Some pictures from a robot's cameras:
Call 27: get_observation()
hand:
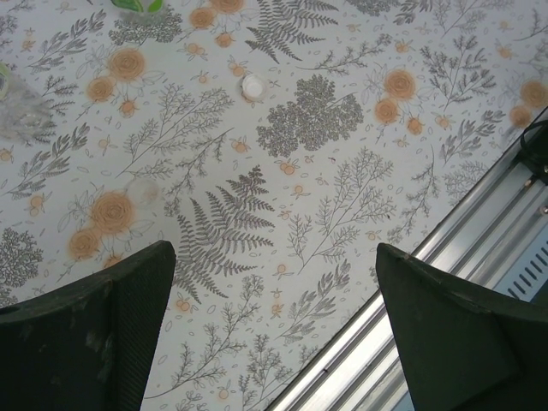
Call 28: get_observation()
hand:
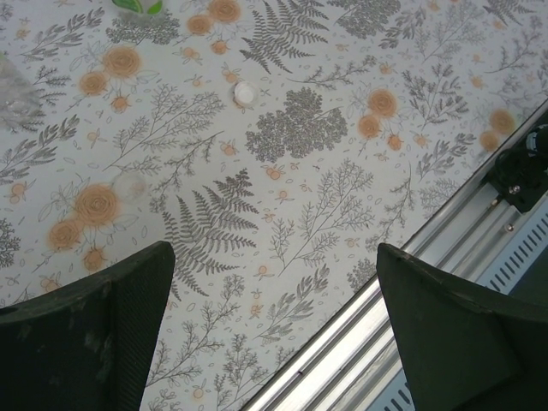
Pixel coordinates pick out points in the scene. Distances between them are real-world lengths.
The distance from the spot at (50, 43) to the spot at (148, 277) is 39.3cm.
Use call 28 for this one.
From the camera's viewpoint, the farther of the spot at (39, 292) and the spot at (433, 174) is the spot at (433, 174).
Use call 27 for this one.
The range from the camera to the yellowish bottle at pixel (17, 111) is 36.1cm.
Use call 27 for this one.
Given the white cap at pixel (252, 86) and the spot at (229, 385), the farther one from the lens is the white cap at pixel (252, 86).
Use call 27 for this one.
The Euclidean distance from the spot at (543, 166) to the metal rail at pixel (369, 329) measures 28.8cm.
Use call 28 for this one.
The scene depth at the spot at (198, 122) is 38.9cm.
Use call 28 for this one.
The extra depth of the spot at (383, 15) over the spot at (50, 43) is 9.3cm.
